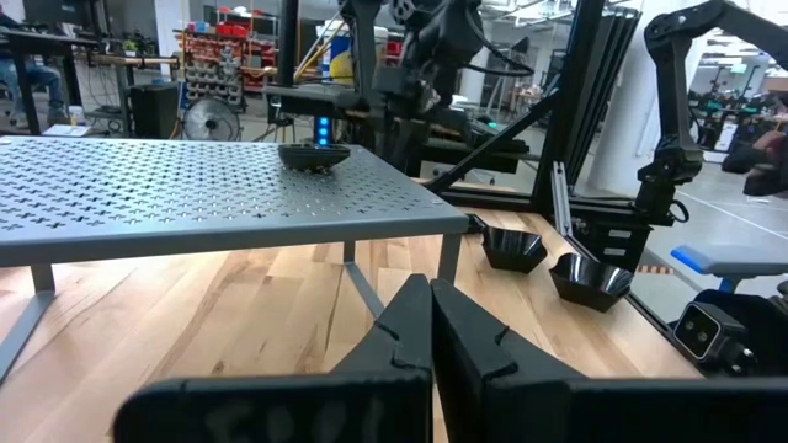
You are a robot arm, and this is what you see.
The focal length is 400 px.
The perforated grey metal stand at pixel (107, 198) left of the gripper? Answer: yes
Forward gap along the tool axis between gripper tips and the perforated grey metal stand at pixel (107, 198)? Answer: 13cm or so.
